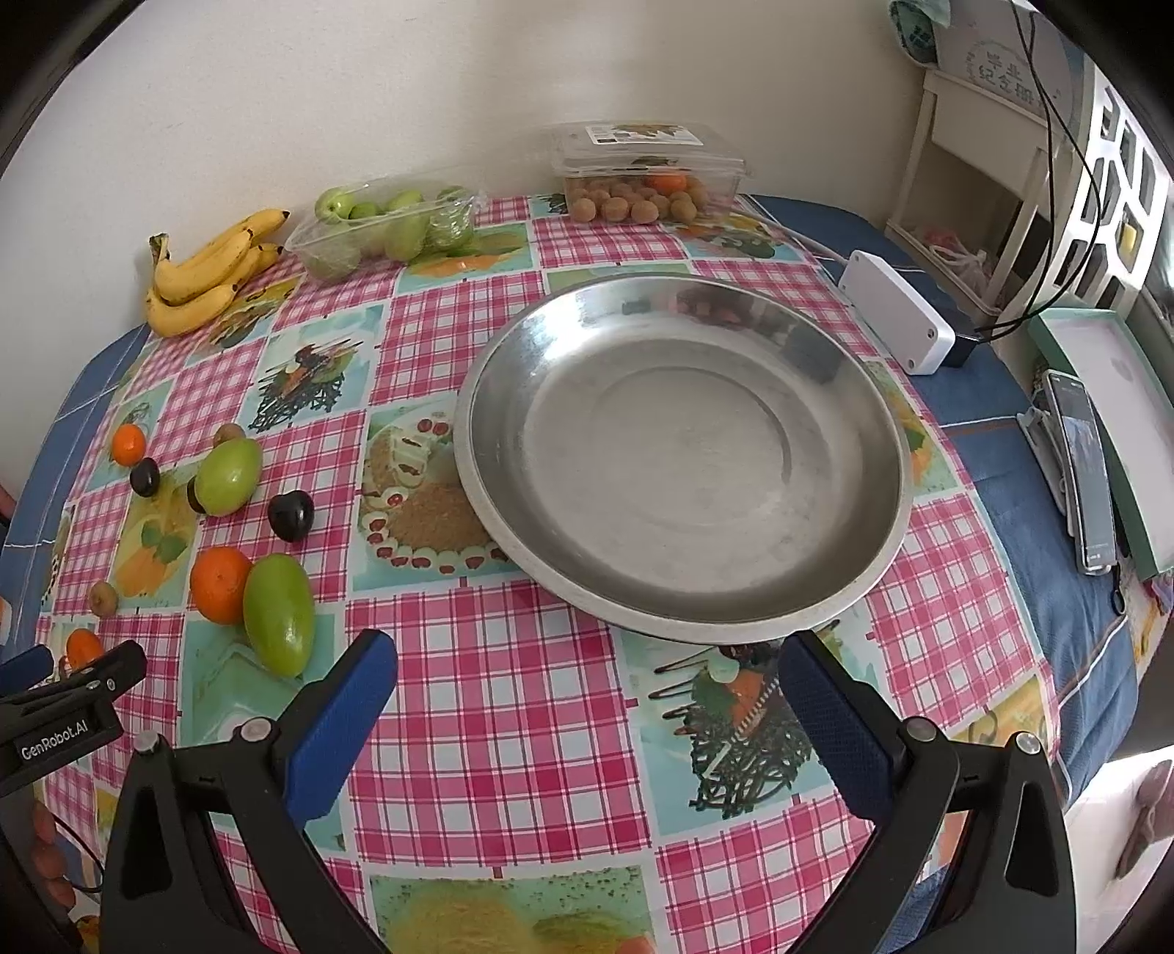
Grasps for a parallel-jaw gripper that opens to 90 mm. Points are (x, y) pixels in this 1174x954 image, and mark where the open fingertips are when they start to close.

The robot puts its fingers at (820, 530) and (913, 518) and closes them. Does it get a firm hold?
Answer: No

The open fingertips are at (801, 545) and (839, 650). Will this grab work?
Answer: Yes

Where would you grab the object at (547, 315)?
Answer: [[817, 503], [917, 542]]

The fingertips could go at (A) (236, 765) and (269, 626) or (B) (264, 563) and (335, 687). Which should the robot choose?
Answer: B

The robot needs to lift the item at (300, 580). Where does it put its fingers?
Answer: [[280, 695], [313, 551]]

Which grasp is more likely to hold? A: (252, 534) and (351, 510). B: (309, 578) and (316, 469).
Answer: A

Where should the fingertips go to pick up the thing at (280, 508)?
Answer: [[272, 556], [327, 489]]

